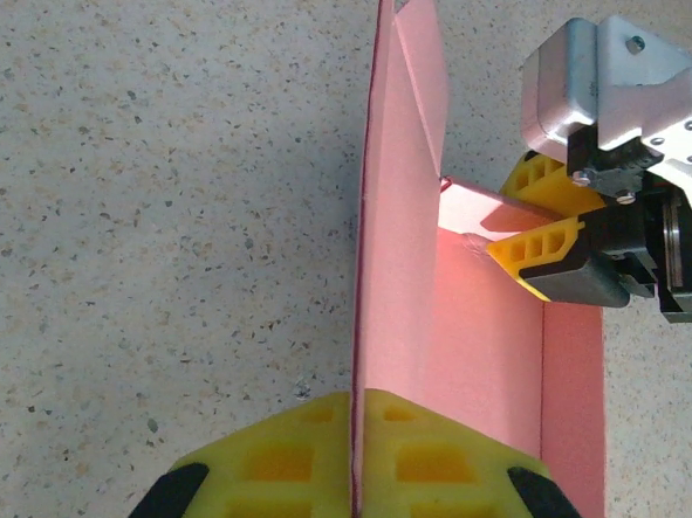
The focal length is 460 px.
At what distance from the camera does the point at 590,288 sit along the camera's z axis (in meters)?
0.201

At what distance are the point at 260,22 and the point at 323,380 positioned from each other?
189mm

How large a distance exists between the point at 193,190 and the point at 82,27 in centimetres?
8.6

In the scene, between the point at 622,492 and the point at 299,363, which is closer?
the point at 299,363

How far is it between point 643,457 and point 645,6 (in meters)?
0.441

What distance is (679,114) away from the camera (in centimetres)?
11.6

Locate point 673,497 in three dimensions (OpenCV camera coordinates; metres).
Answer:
(0.226, 0.165, 0.313)

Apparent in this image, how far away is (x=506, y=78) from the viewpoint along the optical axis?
32.8cm

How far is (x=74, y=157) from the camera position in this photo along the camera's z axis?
0.611 ft

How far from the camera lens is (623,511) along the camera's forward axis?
288mm

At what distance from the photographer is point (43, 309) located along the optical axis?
0.171 m

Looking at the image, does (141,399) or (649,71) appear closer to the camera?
(649,71)

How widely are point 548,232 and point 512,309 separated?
2.42 inches

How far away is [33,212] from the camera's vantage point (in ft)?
0.577

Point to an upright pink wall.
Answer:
[388,263]

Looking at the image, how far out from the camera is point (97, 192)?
0.188 m

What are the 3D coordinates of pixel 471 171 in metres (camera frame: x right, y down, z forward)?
(0.080, -0.056, 0.290)

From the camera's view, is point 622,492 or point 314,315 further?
point 622,492
